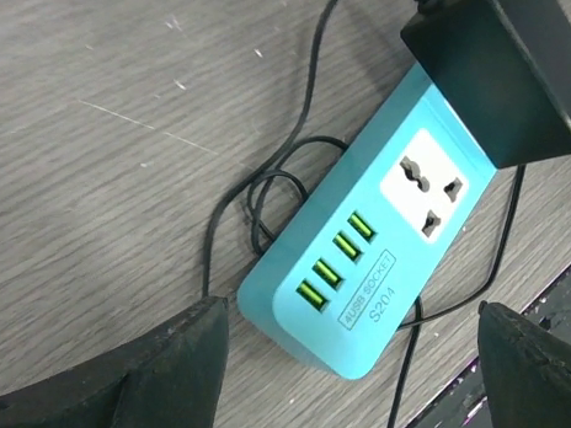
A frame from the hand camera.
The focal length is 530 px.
What does the light-blue power strip at (332, 284) measure across?
5.5 centimeters
Quick one: depth of the black adapter at (496, 47)?
17.9 centimeters
The light-blue power strip at (332, 284) is how far from the camera?
18.7 centimeters
What would a ruler say the light-blue power strip at (332, 284) is, lengthwise?
11.3 centimeters
